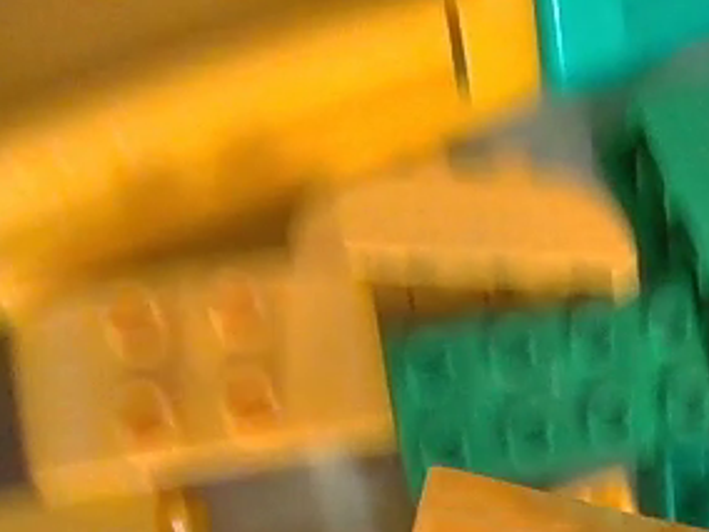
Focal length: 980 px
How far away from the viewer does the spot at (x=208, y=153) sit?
6.9 in
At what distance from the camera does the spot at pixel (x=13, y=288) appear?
6.8 in
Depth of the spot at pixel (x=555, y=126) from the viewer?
8.7 in
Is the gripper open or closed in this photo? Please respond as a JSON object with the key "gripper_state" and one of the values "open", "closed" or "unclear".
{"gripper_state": "unclear"}
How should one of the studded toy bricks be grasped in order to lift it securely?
By its flat, opposite sides
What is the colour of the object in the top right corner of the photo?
Teal
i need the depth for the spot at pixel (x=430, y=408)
7.2 in
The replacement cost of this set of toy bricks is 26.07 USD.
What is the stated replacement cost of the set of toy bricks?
26.07 USD
